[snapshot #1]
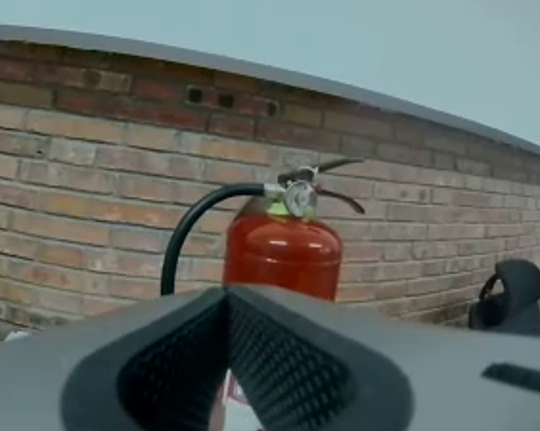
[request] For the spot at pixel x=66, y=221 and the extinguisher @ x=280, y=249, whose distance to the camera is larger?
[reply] the spot at pixel x=66, y=221
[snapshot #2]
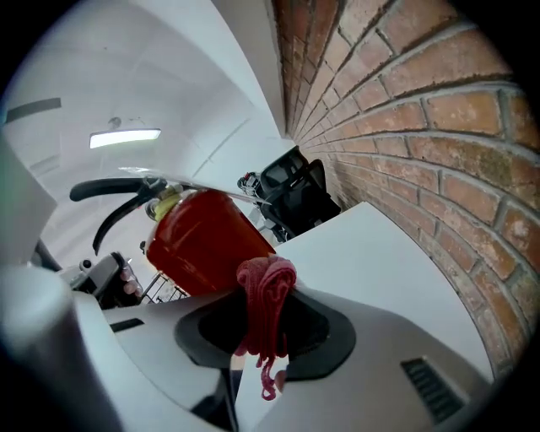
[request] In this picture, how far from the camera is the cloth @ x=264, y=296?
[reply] roughly 3.5 inches
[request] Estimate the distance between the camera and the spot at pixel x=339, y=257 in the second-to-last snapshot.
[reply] roughly 12.3 inches
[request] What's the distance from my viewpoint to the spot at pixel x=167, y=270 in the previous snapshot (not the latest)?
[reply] roughly 10.7 inches
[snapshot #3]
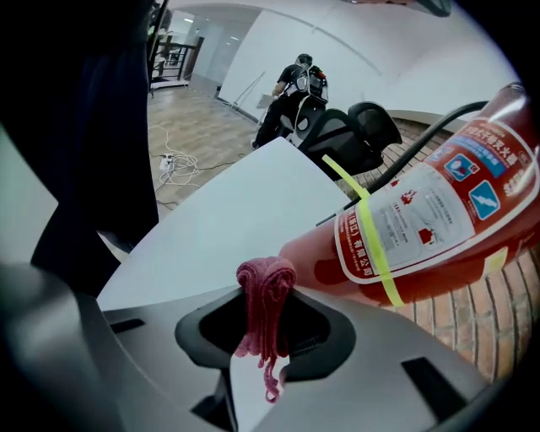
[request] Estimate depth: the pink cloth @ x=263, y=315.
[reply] roughly 3.1 inches
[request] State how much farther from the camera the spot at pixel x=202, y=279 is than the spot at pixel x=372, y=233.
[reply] roughly 2.4 inches
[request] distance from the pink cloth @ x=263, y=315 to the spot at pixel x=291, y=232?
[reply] roughly 7.6 inches
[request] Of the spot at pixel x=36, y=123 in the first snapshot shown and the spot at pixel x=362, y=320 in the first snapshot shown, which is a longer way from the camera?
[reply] the spot at pixel x=36, y=123 in the first snapshot shown
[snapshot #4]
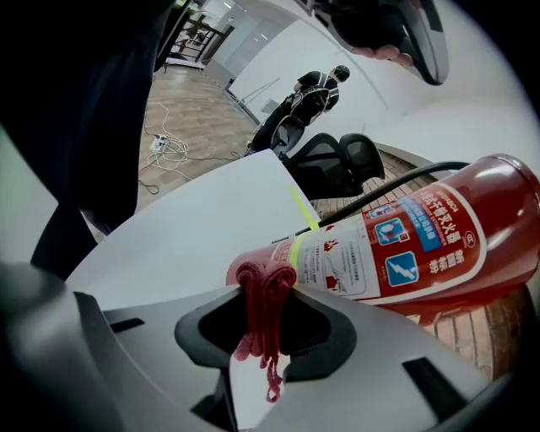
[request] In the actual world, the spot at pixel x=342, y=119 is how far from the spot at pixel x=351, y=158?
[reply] roughly 76.9 inches
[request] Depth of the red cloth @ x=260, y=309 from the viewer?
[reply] roughly 3.3 inches
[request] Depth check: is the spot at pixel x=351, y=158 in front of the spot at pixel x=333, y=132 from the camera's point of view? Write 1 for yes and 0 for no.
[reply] 1
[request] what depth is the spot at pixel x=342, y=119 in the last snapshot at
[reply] roughly 63.0 inches
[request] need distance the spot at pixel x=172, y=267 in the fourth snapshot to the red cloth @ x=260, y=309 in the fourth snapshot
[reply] roughly 6.5 inches
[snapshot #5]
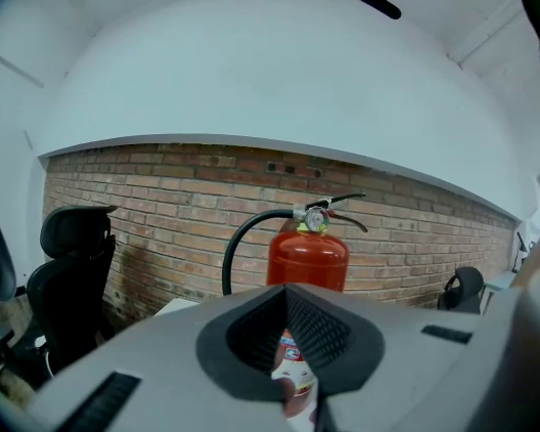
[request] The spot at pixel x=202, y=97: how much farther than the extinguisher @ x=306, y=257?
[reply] roughly 10.9 inches
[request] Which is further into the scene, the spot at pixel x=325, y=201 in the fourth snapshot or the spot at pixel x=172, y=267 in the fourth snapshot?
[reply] the spot at pixel x=325, y=201 in the fourth snapshot
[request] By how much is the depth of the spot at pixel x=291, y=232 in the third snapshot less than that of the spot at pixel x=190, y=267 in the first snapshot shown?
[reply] 16.6 inches
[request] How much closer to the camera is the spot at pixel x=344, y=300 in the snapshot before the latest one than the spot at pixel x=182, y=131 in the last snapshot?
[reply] 16.3 inches
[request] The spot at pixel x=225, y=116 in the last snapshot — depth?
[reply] roughly 18.5 inches
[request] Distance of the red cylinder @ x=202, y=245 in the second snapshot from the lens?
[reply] roughly 4.3 inches
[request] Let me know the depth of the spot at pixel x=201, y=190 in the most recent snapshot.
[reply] roughly 24.8 inches
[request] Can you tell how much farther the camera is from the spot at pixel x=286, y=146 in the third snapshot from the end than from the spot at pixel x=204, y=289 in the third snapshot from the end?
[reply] roughly 12.1 inches
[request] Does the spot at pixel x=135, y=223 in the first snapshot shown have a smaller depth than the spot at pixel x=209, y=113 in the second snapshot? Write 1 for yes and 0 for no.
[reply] 1
